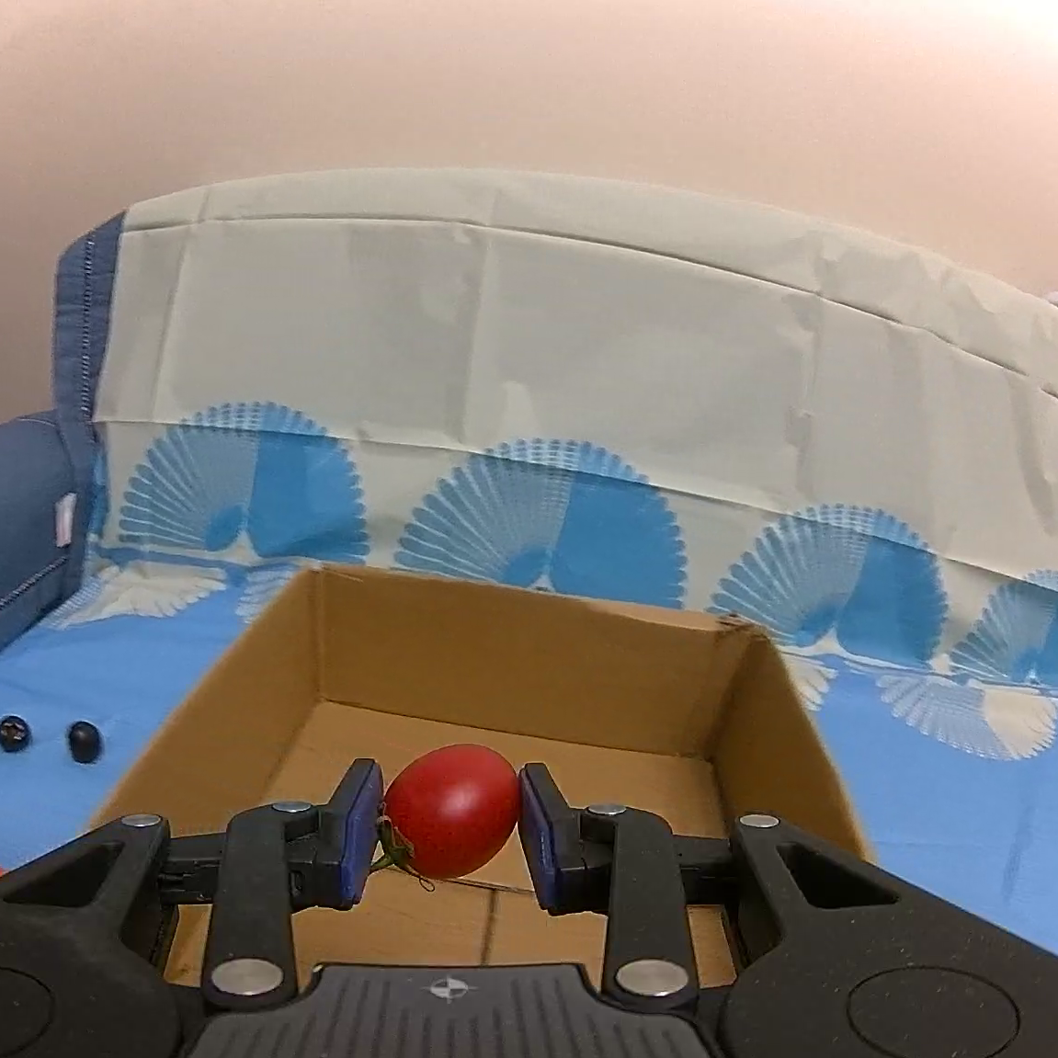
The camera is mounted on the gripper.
> Getting the cardboard box at (675, 715) to the red tomato at (455, 802) means moving it which way on screen, right or left?
a. right
b. left
b
> Based on the image, is the red tomato at (455, 802) more than 5 centimeters across?
a. No
b. Yes
a
> Measured from the camera, is the cardboard box at (675, 715) closer or farther than the red tomato at (455, 802)?
a. farther
b. closer
a
